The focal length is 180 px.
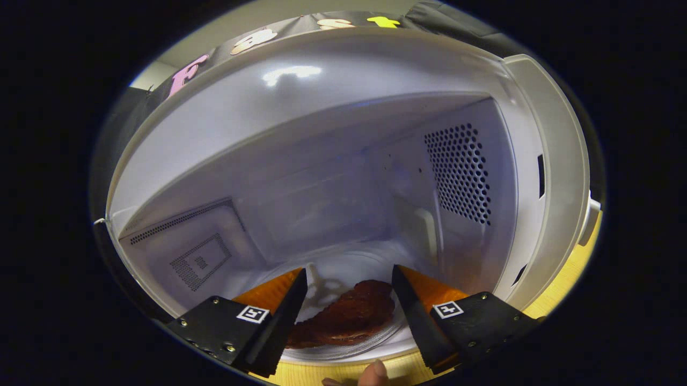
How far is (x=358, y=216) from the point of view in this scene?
11.03 inches

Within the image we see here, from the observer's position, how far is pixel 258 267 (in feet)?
0.862

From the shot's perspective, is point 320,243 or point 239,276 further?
point 320,243

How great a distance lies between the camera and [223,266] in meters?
0.193

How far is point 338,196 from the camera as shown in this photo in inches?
10.48

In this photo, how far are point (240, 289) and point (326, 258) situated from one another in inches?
5.89

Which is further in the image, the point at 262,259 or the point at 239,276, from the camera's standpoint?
the point at 262,259

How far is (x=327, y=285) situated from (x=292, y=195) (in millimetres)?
157

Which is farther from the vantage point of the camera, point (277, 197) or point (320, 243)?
point (320, 243)

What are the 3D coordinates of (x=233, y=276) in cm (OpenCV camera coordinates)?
(-17.7, 13.5, 20.1)

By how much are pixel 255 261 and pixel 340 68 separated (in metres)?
0.327

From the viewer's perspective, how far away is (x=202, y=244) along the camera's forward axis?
168 millimetres

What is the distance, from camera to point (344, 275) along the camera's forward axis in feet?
0.706

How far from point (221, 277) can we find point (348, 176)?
0.258 meters

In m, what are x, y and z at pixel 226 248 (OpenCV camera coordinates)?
(-0.191, 0.086, 0.215)

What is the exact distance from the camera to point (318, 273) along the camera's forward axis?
22.9 centimetres

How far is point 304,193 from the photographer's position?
259 millimetres
